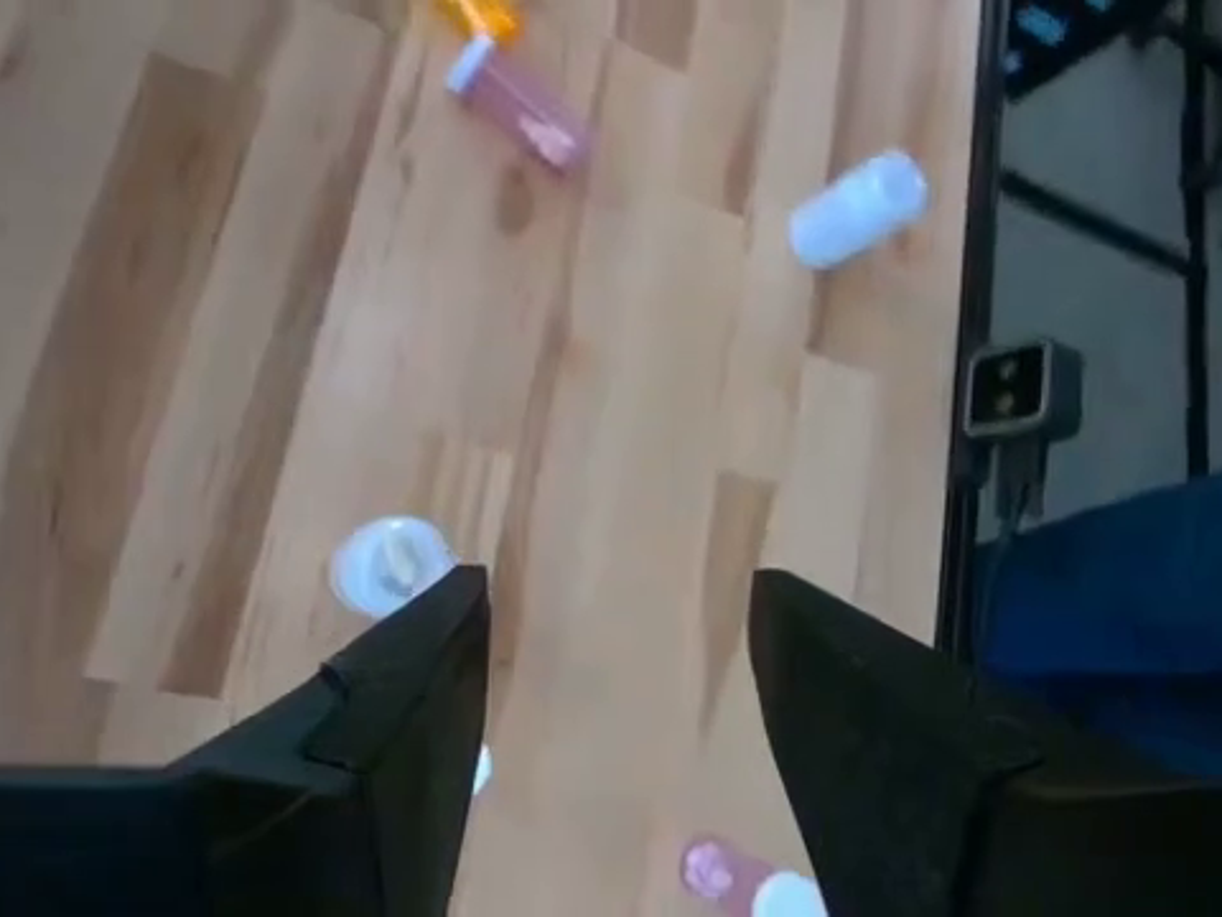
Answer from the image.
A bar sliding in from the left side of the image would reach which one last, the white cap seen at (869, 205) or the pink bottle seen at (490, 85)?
the white cap
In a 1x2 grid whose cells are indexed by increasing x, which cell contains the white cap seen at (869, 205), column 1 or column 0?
column 1
